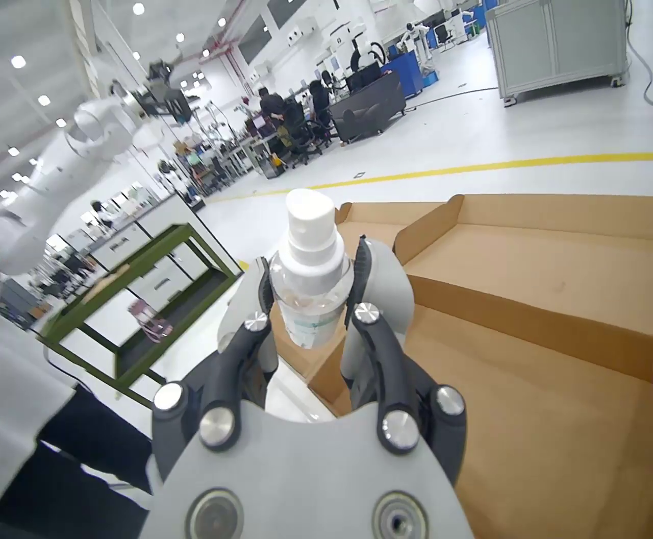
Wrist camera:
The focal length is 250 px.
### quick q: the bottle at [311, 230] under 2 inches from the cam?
no

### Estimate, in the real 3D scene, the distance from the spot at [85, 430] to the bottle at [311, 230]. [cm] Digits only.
100.9

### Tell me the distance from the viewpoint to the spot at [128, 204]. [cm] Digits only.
541.7

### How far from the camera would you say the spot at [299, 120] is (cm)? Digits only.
429.9

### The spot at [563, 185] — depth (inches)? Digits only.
44.5

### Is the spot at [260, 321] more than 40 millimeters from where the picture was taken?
yes

